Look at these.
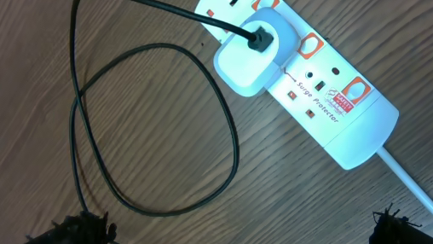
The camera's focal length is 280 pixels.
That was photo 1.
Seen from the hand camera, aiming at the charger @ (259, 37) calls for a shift up.
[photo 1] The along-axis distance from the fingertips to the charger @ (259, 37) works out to 0.137 meters.
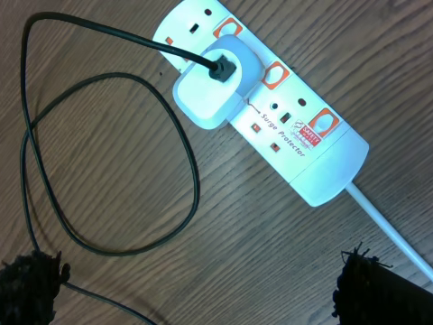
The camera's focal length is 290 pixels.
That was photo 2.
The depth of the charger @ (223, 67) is 0.204 meters.
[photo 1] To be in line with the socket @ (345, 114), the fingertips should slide 0.087 meters right.
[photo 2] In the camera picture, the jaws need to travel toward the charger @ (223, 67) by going up.
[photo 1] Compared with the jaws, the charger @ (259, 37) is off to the right.
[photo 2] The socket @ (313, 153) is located 0.168 meters from the end effector's fingertips.
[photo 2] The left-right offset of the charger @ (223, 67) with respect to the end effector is 0.014 meters right.
